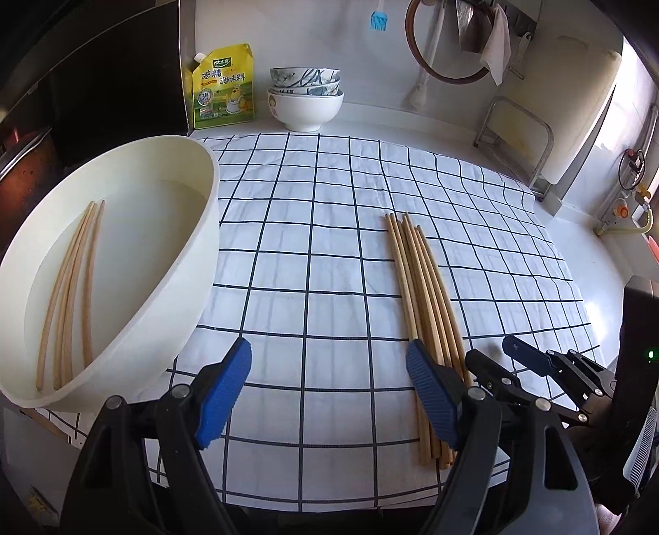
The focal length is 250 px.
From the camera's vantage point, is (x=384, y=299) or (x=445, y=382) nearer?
(x=445, y=382)

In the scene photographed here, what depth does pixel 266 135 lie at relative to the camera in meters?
0.338

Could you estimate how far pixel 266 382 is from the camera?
0.153m

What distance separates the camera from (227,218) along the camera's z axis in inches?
9.54

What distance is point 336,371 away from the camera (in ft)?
0.535

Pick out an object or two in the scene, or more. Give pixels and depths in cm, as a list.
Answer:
- checked cloth (313, 255): 22.2 cm
- white basin (194, 264): 12.3 cm

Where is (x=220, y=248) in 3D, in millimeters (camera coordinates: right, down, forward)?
(-100, -26, 217)

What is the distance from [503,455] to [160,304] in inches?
9.92

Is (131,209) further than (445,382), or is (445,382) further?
(131,209)

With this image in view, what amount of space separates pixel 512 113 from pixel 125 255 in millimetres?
698

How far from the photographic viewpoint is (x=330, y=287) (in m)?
0.204

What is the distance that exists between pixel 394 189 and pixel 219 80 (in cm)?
39.7

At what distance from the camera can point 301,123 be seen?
1.205ft

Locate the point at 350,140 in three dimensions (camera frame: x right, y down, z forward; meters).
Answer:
(0.032, -0.208, 0.345)

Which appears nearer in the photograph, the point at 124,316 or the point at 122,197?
the point at 124,316

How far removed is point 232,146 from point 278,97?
108mm

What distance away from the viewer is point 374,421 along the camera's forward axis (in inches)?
5.66

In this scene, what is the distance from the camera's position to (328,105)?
0.340 meters
